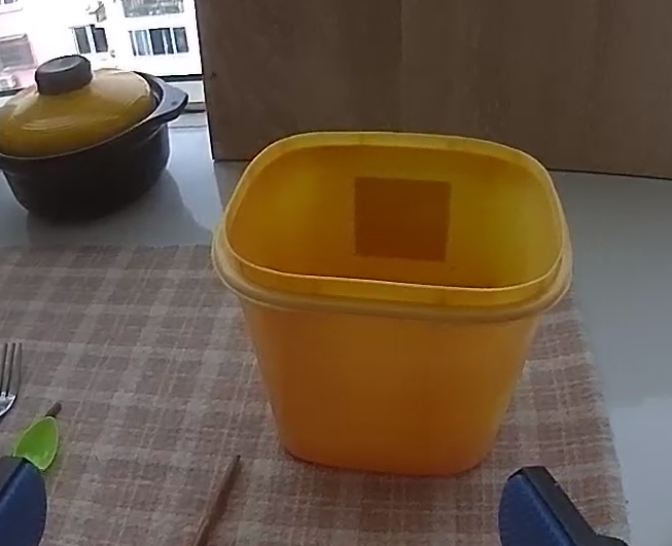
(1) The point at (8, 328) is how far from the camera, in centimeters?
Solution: Somewhere near 41.4 cm.
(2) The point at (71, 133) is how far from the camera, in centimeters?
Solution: Somewhere near 46.3 cm.
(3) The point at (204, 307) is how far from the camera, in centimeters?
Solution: Somewhere near 42.7 cm.
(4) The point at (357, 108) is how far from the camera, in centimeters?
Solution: Somewhere near 54.2 cm.
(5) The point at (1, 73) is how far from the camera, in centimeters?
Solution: Somewhere near 67.4 cm.
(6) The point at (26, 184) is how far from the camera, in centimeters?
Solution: Somewhere near 47.5 cm.
